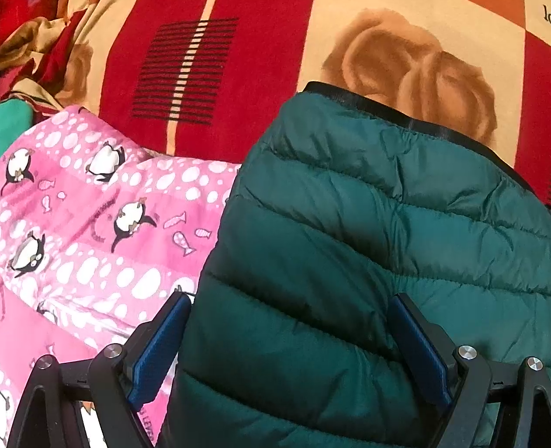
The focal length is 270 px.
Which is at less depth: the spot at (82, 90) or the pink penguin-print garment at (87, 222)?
The pink penguin-print garment at (87, 222), I think.
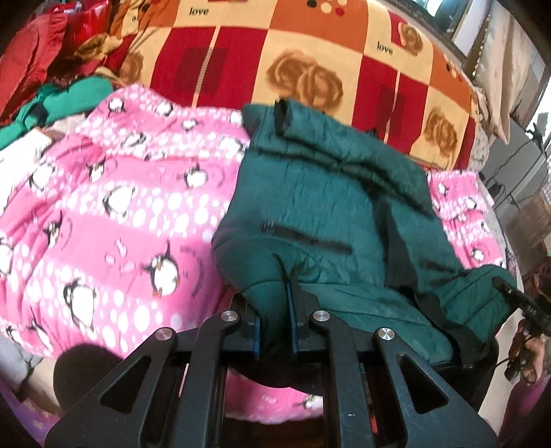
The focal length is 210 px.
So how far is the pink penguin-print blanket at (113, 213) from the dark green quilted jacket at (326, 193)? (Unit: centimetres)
Estimated: 28.8 centimetres.
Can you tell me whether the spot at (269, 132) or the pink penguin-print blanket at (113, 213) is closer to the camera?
Pretty sure it's the pink penguin-print blanket at (113, 213).
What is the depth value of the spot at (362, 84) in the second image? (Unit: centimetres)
The depth is 44.2 centimetres.
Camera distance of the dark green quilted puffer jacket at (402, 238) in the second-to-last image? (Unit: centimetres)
About 12.4 centimetres from the camera.
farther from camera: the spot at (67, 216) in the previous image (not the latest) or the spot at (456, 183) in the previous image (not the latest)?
Looks like the spot at (67, 216) in the previous image (not the latest).
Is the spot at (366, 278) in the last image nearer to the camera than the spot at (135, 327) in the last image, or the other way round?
the spot at (135, 327) in the last image
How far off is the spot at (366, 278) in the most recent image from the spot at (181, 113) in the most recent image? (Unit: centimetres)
Just about 45.6 centimetres.
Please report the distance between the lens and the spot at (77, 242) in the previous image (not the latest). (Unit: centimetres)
19.0 centimetres, roughly.
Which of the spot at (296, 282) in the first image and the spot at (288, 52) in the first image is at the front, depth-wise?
The spot at (296, 282) in the first image, I think.
